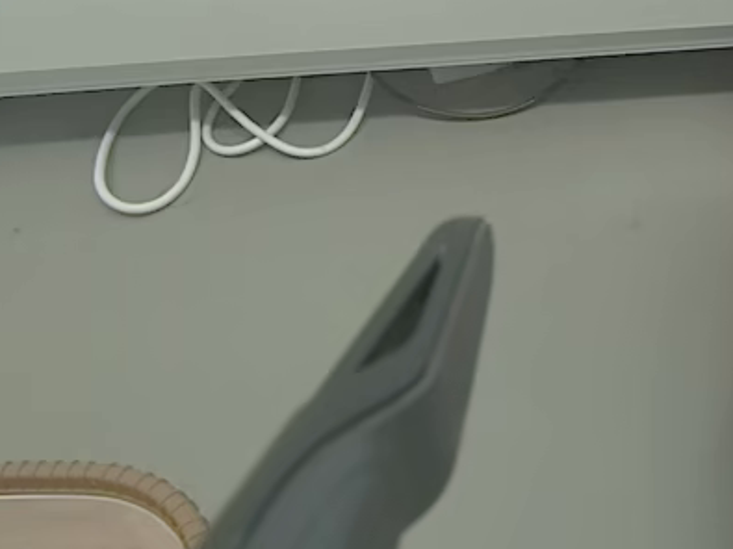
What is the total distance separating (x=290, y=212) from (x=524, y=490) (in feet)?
0.929

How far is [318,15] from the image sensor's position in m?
0.659

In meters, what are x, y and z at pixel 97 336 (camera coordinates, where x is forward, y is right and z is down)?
(0.659, -0.162, 0.037)

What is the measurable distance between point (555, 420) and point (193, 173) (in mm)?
351

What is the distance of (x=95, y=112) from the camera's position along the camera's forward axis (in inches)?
32.32

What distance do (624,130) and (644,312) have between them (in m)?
0.183

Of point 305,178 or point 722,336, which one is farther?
point 305,178

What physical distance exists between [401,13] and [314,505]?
1.991ft

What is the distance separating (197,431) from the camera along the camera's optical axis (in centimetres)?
59.1

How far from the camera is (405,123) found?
741mm

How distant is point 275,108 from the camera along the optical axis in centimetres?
77.0

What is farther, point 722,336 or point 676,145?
point 676,145

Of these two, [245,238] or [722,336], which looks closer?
[722,336]

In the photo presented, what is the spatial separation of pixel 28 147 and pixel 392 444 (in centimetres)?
77.4

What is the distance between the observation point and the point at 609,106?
0.706m

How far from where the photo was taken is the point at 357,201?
691mm

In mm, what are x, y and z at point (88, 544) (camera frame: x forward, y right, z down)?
(417, -104, 105)

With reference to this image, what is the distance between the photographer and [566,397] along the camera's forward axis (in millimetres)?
542

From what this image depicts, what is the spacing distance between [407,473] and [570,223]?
567 millimetres

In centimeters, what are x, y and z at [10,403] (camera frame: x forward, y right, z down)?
(63.6, -20.2, 7.4)

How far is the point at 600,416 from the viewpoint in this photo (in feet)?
1.730
